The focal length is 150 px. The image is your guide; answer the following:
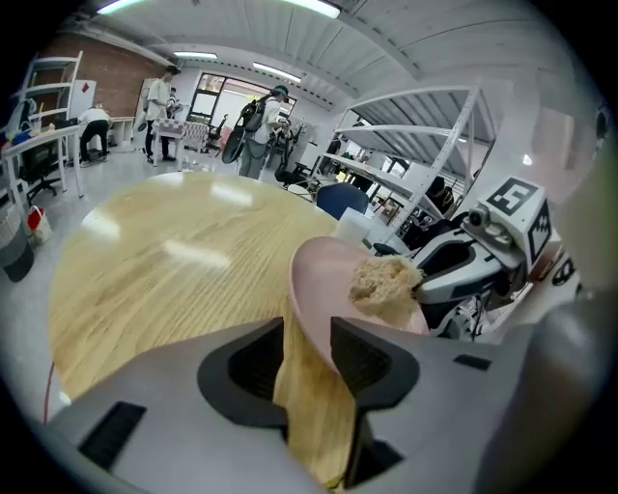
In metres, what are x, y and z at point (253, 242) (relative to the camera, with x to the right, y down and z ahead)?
(-0.083, -0.006, 0.214)

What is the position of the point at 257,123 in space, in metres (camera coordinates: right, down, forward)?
(-0.605, -1.484, 1.388)

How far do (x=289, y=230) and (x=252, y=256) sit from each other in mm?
112

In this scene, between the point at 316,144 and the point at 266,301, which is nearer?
the point at 266,301

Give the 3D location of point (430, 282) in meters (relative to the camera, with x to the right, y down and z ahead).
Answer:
(0.129, 0.037, 0.126)

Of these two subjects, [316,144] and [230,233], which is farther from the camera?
[316,144]

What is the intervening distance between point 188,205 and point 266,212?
151mm

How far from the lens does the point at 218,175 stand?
0.35m

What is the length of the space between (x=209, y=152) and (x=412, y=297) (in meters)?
5.23

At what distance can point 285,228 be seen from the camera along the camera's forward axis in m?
0.29

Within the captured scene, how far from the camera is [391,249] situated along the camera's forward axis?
843 mm

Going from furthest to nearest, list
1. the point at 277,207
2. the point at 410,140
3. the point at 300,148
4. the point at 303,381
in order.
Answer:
1. the point at 300,148
2. the point at 410,140
3. the point at 277,207
4. the point at 303,381

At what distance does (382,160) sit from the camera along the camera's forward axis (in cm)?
268.0

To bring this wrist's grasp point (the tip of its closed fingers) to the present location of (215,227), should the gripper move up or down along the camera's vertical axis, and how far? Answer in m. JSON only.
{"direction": "up", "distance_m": 0.084}

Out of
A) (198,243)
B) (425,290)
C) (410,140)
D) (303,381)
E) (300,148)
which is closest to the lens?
(303,381)

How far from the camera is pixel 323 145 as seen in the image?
4.65 metres

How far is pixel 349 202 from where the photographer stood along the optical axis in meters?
1.08

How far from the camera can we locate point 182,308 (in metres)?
0.10

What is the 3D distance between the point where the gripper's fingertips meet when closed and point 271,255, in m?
0.12

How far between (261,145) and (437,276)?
84.65 inches

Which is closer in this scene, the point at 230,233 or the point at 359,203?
the point at 230,233

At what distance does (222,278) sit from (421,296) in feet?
0.71

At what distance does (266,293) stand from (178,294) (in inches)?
3.64

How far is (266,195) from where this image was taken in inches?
14.75

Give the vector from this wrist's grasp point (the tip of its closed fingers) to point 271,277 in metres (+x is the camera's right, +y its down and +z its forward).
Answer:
(-0.054, -0.015, 0.070)

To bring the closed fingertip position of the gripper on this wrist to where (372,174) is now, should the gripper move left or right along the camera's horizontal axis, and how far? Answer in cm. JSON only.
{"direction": "right", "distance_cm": 55.0}

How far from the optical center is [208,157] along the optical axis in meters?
2.98
